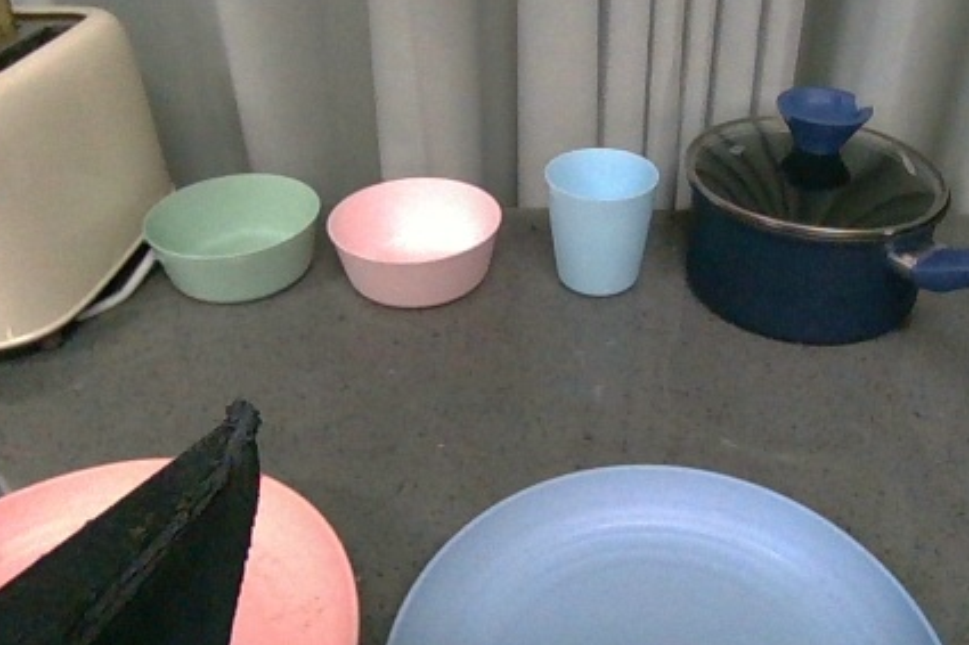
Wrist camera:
The distance from the camera to the pink plate near (x=299, y=609) is 15 in.
Right now, the blue plate near (x=676, y=632) is 13 in from the gripper tips.
Lining my fingers up with the pink plate near (x=299, y=609) takes a sideways move of 5 in left.
